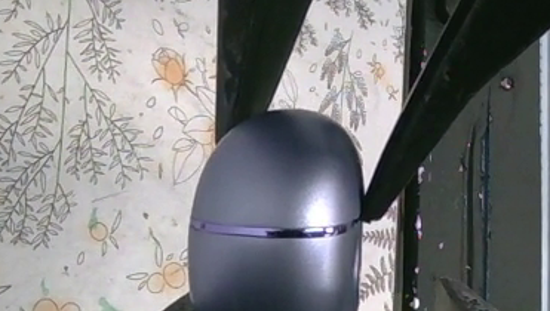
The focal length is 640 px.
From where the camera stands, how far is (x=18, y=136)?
0.970 ft

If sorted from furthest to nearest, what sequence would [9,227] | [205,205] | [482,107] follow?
1. [482,107]
2. [9,227]
3. [205,205]

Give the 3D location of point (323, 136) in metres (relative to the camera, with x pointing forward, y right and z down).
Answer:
(0.109, 0.009, -0.003)

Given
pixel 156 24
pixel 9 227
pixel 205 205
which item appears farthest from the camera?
pixel 156 24

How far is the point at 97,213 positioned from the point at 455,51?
9.41 inches

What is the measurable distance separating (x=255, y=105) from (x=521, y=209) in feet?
1.224

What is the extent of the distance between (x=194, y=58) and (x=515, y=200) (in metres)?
0.249

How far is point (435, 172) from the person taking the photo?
0.413m

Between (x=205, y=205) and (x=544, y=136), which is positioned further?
(x=544, y=136)

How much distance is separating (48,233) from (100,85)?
74 mm

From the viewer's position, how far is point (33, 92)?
0.993 feet

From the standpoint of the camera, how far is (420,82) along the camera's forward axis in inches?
4.17

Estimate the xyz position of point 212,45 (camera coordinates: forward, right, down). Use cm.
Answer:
(35.1, -3.2, -5.8)

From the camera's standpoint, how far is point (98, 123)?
12.36 inches

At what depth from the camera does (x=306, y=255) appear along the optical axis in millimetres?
99

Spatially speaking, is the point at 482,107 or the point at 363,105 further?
the point at 482,107

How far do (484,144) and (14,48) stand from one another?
0.299 m

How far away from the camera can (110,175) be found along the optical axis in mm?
312

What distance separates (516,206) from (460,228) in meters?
0.059

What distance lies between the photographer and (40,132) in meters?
0.300

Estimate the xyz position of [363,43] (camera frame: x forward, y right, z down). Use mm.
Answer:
(404, 57, -70)

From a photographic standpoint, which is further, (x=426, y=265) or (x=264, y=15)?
(x=426, y=265)

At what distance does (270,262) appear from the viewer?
98mm
